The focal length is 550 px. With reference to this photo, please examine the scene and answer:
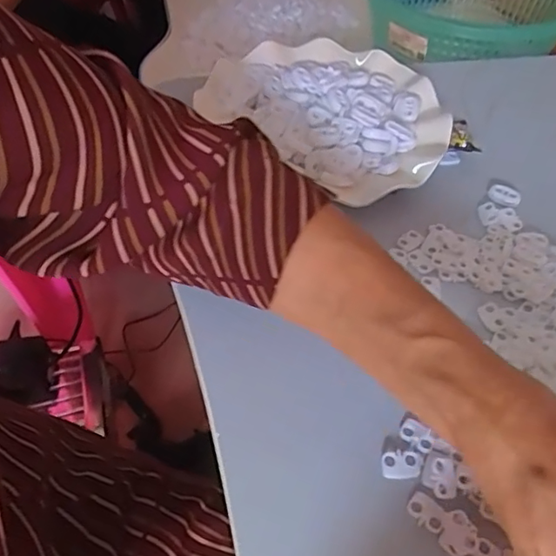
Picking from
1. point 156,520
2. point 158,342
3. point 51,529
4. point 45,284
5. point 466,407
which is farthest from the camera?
point 158,342

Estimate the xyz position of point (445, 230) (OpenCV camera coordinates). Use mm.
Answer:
(111, -32, 359)

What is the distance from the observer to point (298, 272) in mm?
246

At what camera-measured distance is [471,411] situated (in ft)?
0.628

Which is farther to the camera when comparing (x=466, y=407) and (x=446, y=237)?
(x=446, y=237)

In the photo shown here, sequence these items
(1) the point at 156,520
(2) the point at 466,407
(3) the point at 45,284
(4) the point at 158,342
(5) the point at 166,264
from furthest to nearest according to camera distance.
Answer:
(4) the point at 158,342 → (3) the point at 45,284 → (1) the point at 156,520 → (5) the point at 166,264 → (2) the point at 466,407

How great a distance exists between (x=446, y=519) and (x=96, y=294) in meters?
1.089

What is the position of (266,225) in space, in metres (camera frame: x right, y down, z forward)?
(-0.005, -0.024, 0.257)

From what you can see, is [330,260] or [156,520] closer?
[330,260]

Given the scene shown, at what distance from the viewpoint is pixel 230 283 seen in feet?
0.918

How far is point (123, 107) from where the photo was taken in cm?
24.4

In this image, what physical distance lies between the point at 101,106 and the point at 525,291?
9.88 inches

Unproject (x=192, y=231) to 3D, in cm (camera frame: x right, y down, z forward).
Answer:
(-4.2, -2.3, 27.4)

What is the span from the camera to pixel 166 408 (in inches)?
42.05

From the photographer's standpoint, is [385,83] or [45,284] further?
[45,284]

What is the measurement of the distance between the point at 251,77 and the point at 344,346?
0.889 ft

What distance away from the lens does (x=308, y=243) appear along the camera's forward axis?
9.70 inches

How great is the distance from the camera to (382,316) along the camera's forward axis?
222 millimetres

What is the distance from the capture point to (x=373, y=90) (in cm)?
41.9

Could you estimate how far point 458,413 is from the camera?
0.634 ft

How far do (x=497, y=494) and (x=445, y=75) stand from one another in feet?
1.297

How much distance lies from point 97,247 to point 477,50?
1.386ft

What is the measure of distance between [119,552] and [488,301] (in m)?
0.283
